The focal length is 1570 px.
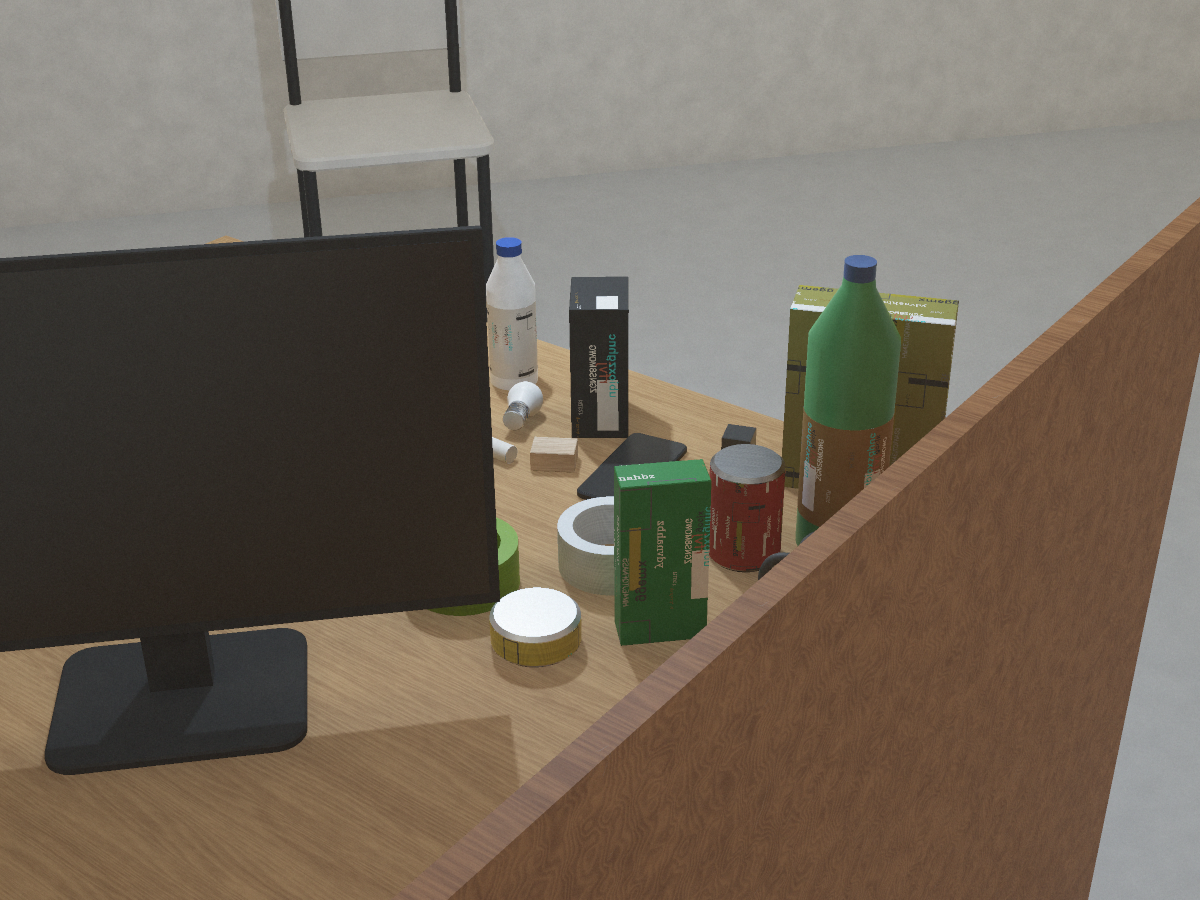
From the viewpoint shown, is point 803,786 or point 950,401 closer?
point 803,786

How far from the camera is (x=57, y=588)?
132.2 centimetres

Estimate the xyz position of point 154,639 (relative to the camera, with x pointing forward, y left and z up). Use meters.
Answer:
(1.374, 0.389, -0.165)

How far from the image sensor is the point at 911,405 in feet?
5.33

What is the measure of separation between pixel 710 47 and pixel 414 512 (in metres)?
3.40

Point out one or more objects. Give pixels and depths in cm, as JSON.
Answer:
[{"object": "monitor", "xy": [234, 473], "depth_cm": 129.4}, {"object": "can", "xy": [535, 627], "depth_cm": 143.8}]

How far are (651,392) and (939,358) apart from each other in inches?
16.59

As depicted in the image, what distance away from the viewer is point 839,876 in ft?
3.65

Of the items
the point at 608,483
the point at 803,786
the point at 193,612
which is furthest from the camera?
the point at 608,483

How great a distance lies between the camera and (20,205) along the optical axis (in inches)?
167.48

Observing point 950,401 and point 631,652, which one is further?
point 950,401

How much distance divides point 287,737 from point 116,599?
18.6cm

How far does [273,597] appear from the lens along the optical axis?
1.36m

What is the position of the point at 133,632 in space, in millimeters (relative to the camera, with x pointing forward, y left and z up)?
(1356, 402, -157)

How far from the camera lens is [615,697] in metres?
1.41

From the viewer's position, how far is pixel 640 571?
4.692 ft

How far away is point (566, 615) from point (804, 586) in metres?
0.57

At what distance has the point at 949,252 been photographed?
13.358 ft
